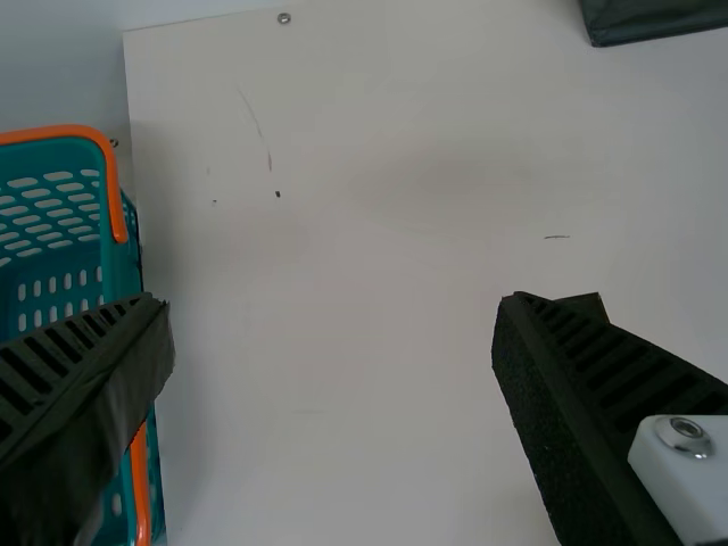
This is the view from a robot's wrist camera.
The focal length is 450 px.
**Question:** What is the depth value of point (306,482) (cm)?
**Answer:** ~33.4 cm.

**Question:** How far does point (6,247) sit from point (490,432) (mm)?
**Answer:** ~538 mm.

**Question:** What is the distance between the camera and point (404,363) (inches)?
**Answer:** ~14.3 in.

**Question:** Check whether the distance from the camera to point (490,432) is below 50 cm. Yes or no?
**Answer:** Yes.

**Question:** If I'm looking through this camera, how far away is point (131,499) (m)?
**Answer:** ~0.274 m.

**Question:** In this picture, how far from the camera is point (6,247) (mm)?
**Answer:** ~487 mm.

